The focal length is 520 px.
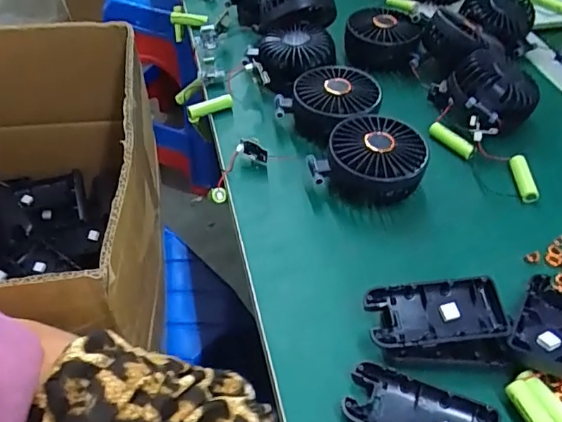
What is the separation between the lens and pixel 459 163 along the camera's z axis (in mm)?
513

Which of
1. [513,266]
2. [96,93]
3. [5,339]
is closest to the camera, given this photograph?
[5,339]

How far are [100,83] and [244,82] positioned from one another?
18.1 cm

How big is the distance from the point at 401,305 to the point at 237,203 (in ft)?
0.556

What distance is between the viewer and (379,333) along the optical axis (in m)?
0.352

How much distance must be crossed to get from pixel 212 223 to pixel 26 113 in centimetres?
77.4

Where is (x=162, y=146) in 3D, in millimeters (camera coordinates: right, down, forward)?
(-316, -172, 1377)

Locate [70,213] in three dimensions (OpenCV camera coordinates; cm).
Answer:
(-25.9, 0.3, 62.7)

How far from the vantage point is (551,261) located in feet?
1.416

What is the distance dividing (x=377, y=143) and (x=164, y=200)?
3.325 feet

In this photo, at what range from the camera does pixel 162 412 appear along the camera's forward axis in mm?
238

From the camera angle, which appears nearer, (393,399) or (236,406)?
(236,406)

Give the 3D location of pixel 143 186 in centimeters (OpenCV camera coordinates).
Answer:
(-12.0, -2.1, 44.8)

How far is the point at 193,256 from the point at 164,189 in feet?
2.407

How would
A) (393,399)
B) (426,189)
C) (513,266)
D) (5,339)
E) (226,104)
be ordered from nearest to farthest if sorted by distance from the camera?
(5,339) < (393,399) < (513,266) < (426,189) < (226,104)

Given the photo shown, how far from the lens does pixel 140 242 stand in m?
0.417

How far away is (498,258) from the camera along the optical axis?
1.428 ft

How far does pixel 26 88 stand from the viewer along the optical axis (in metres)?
0.598

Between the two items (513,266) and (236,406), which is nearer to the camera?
(236,406)

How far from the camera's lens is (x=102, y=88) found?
0.618m

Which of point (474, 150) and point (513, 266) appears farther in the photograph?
point (474, 150)

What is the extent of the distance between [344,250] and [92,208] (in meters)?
0.417

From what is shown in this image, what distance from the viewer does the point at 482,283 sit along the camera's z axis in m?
0.374
